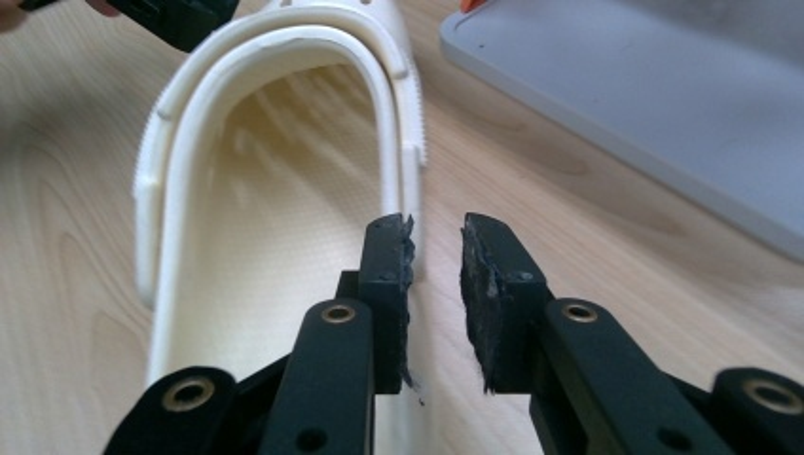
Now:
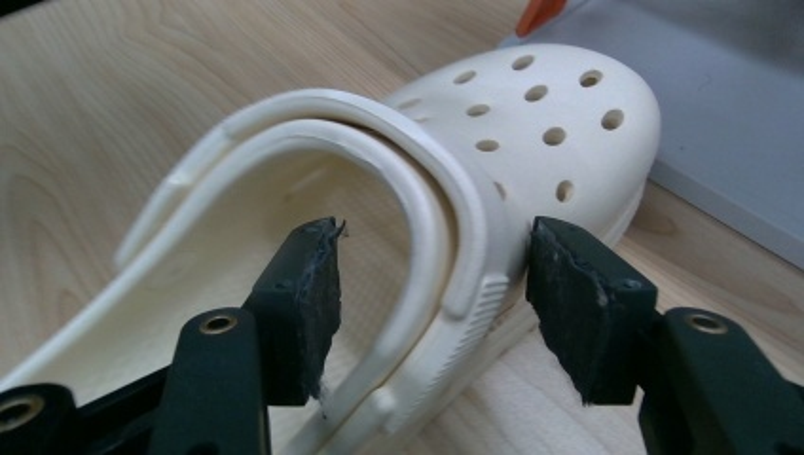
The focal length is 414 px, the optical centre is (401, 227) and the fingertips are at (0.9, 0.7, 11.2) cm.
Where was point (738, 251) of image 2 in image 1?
[638, 186]
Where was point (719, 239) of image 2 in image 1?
[624, 178]
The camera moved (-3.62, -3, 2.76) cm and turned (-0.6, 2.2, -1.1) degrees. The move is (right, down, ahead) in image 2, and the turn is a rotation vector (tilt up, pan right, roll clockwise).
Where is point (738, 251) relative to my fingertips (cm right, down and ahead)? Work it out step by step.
Match in image 1: (638, 186)
Lens distortion: small
Without the rotation = (638, 186) rotated by (0.6, -2.2, 1.1) degrees = (618, 187)
Parallax in x = 618 - 738 = -120 px
Pixels from centre = 618 - 401 = 217 px
Depth = (focal length · move right - pixels from centre · move ahead) / parallax = (414 · (-3.62) - 217 · 2.76) / (-120) = (-1498.68 - 598.92) / (-120) = -2097.6 / (-120) = 17.5 cm
Right of the camera ≈ 14.4 cm
Down from the camera ≈ 1.0 cm
From the fingertips = (right, down, depth) - fingertips = (14.4, 1.0, 17.5) - (0.9, 0.7, 11.2) = (13.5, 0.3, 6.3) cm
Between the fingers? no
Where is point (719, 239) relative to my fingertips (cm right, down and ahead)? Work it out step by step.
Match in image 1: (624, 178)
Lens distortion: small
Without the rotation = (624, 178) rotated by (0.6, -2.2, 1.1) degrees = (605, 179)
Parallax in x = 605 - 719 = -114 px
Pixels from centre = 605 - 401 = 204 px
Depth = (focal length · move right - pixels from centre · move ahead) / parallax = (414 · (-3.62) - 204 · 2.76) / (-114) = (-1498.68 - 563.04) / (-114) = -2061.72 / (-114) = 18.1 cm
Right of the camera ≈ 14.1 cm
Down from the camera ≈ 0.6 cm
From the fingertips = (right, down, depth) - fingertips = (14.1, 0.6, 18.1) - (0.9, 0.7, 11.2) = (13.2, -0.1, 6.9) cm
Between the fingers? no
